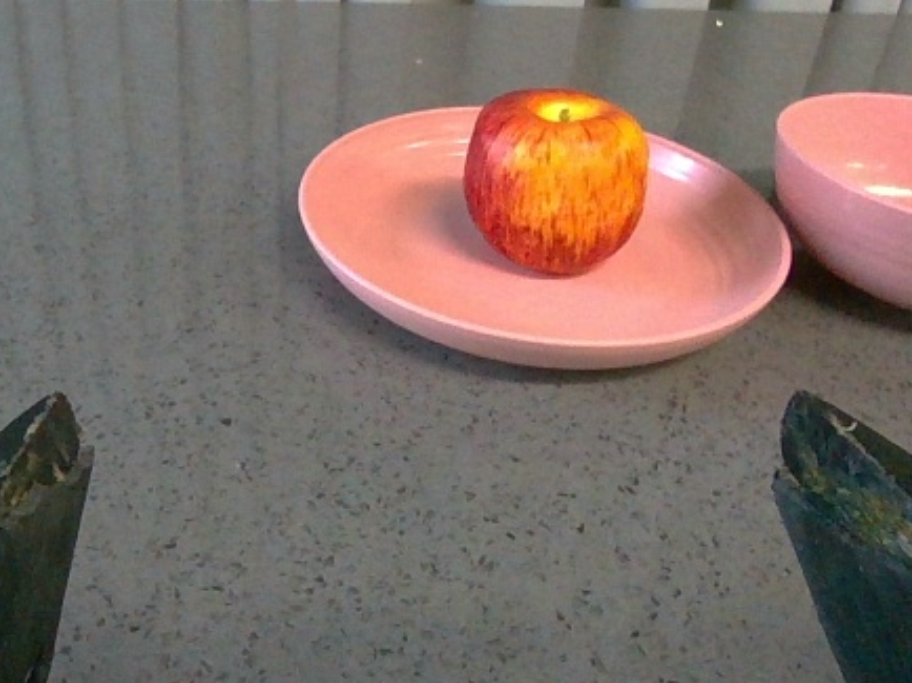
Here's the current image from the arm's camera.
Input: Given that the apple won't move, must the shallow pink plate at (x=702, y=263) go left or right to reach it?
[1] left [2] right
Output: [1] left
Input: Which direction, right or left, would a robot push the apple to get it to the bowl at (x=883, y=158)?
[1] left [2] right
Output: [2] right
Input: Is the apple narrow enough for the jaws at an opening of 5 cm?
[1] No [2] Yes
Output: [1] No
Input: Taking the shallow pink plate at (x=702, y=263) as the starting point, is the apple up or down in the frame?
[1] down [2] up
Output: [2] up
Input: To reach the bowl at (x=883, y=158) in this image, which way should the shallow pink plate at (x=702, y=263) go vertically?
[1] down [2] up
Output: [2] up
